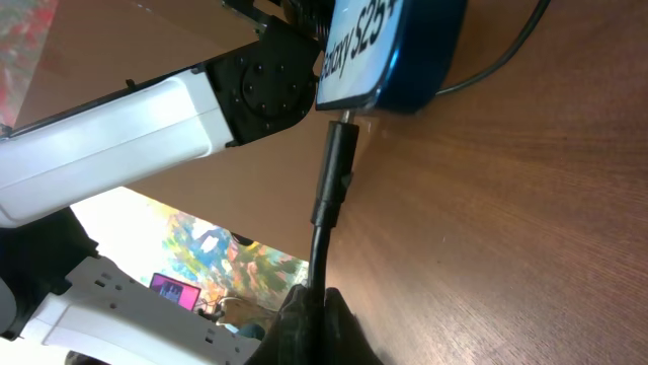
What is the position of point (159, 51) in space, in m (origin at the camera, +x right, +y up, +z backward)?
(-0.388, 0.312, -0.783)

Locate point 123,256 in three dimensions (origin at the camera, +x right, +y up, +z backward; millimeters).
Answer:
(-1448, -544, -2384)

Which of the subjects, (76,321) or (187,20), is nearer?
(76,321)

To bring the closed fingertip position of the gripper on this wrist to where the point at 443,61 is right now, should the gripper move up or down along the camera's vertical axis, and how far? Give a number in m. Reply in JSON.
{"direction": "up", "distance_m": 0.050}

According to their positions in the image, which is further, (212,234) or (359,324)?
(212,234)

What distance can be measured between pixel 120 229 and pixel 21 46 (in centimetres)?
124.1

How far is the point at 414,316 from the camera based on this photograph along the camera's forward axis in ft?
1.332

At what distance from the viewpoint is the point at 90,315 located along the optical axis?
0.852ft

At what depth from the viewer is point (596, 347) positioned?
0.220m

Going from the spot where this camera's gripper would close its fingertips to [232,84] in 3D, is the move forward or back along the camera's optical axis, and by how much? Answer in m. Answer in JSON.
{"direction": "forward", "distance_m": 0.121}

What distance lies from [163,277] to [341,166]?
272.9 cm

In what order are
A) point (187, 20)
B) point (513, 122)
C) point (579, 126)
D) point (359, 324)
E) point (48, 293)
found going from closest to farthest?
point (48, 293) → point (579, 126) → point (513, 122) → point (359, 324) → point (187, 20)

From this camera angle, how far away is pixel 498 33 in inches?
19.50

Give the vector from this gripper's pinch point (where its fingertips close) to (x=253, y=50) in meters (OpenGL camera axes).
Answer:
(-0.043, 0.119, -0.116)

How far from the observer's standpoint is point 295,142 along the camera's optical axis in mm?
854

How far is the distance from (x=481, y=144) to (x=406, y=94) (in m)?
0.434

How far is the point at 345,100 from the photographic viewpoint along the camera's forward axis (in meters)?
0.061

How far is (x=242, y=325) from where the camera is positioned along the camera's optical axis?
2223 mm

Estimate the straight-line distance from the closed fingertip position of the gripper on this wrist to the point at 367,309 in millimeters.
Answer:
459

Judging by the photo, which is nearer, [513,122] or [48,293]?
[48,293]

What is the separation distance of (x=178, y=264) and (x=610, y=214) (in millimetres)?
2638

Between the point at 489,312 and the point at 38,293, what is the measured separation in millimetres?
379

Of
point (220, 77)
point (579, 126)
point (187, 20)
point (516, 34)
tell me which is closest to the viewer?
point (220, 77)

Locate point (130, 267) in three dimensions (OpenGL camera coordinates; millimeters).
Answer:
(-1416, -634, -2418)

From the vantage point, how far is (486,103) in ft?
1.485

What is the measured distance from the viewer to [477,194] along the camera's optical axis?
39.4 centimetres

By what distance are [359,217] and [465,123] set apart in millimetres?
308
